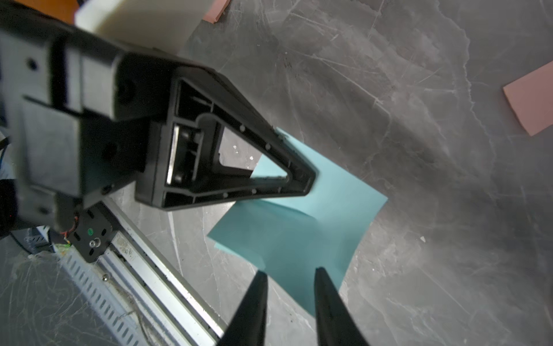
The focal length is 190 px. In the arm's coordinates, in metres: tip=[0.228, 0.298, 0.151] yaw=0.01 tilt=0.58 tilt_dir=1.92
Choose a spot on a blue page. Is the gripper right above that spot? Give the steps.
Blue page: at (292, 236)
Spot straight below the gripper: (286, 276)
Error right in the picture: about 0.001 m
Error up in the picture: about 0.016 m
Picture right, in the arm's axes = (cos(yaw), sin(yaw)) = (cos(0.01), sin(0.01)) = (1.000, 0.010)
Picture up, in the arm's axes = (-sin(yaw), cos(yaw)) = (-0.010, 1.000)
Move = error right * picture right + error up * picture up = 0.001 * (1.000, 0.010) + 0.016 * (-0.010, 1.000) = (0.001, 0.016) m
New position = tip + move = (0.228, 0.298) + (0.001, 0.016) = (0.229, 0.314) m
Length of the move = sqrt(0.001^2 + 0.016^2) = 0.016 m
Lined up (within 0.02 m)? 0.016 < 0.02, so yes
